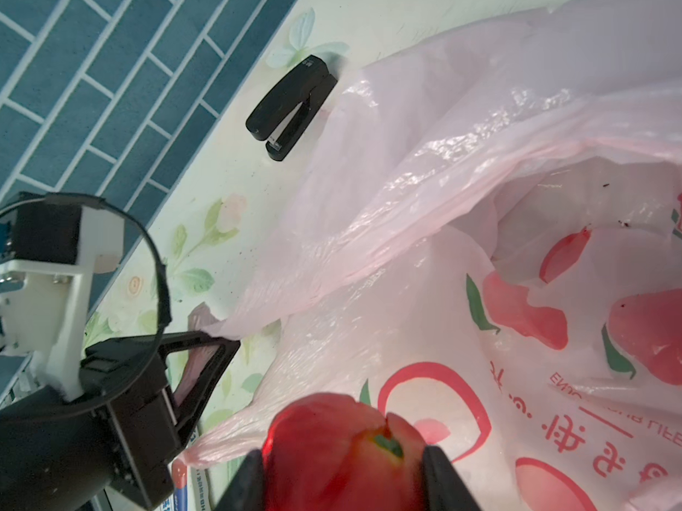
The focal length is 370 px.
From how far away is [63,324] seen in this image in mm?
173

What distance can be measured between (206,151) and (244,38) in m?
0.157

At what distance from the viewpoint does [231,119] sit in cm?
46.1

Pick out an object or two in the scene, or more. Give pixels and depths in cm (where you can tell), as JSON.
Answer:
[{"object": "plastic bag", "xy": [602, 111]}, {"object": "red fruit", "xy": [339, 486], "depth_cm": 7.6}]

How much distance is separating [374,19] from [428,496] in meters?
0.434

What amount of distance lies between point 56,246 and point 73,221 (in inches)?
0.50

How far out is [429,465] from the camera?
0.087m

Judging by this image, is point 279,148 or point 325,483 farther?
point 279,148

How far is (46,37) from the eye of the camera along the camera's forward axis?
360 mm

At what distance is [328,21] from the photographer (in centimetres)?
43.3

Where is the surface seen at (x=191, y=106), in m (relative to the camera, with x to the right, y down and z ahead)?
(-0.199, -0.186, 0.492)

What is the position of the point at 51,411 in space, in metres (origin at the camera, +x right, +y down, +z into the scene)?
(-0.126, 0.064, 0.160)

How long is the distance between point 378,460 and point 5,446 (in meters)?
0.168

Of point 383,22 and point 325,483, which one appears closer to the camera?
point 325,483

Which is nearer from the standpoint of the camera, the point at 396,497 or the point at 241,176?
the point at 396,497

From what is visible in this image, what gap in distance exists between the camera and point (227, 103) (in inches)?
20.51

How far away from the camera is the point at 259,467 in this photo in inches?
3.40

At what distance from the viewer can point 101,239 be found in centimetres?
17.8
